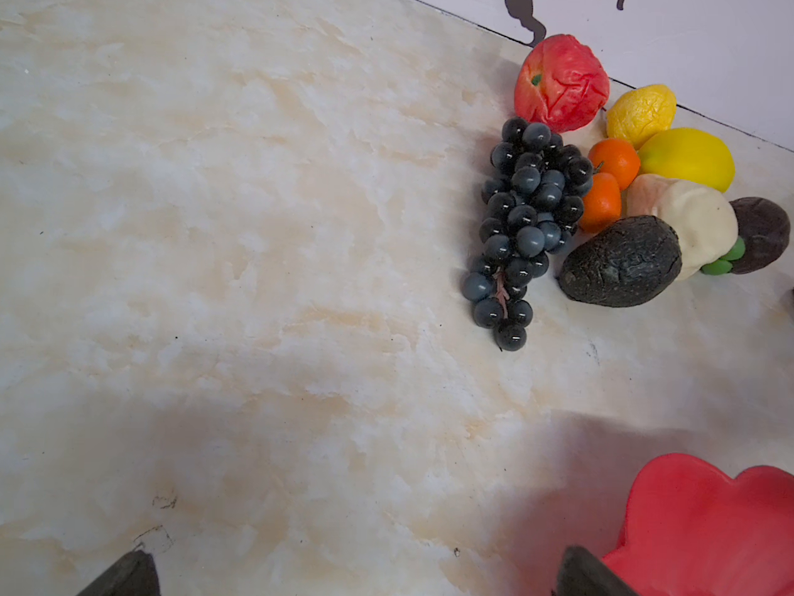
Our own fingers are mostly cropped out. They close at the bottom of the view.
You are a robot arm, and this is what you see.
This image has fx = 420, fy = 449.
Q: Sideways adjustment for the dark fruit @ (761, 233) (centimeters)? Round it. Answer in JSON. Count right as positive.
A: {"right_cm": 33}
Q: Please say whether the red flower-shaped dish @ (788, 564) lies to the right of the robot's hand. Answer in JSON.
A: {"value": true}
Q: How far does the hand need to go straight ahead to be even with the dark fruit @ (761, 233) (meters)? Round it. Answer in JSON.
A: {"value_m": 0.28}
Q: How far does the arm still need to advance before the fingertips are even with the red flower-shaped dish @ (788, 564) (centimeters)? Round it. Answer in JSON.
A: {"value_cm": 9}
